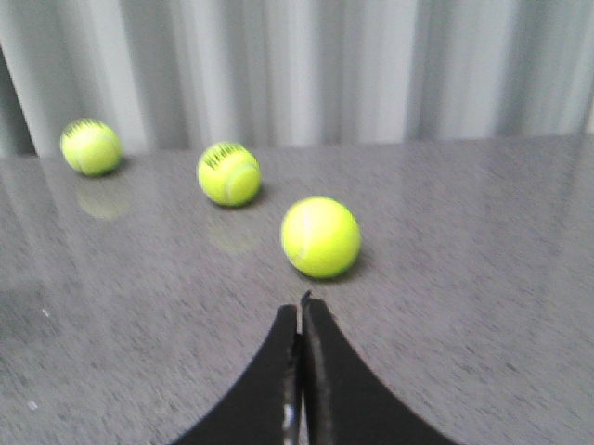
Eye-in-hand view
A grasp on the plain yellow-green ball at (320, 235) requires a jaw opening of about seven centimetres.
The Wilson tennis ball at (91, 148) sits fifty-six centimetres from the camera.
